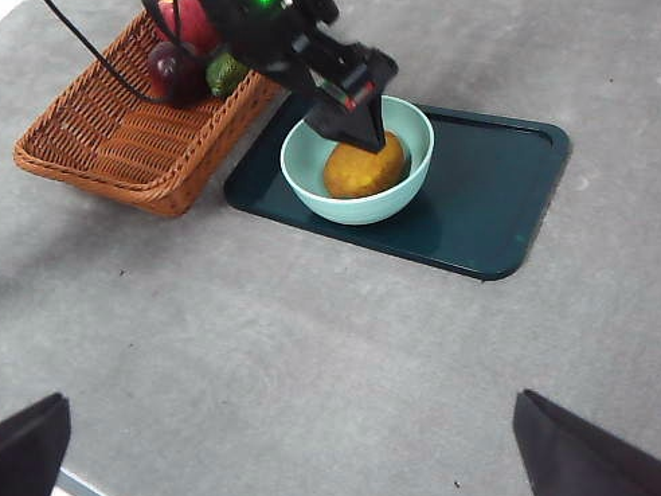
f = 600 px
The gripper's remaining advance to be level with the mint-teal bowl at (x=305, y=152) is 401 mm.
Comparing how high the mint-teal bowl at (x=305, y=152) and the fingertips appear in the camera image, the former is higher.
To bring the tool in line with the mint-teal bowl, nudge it right.
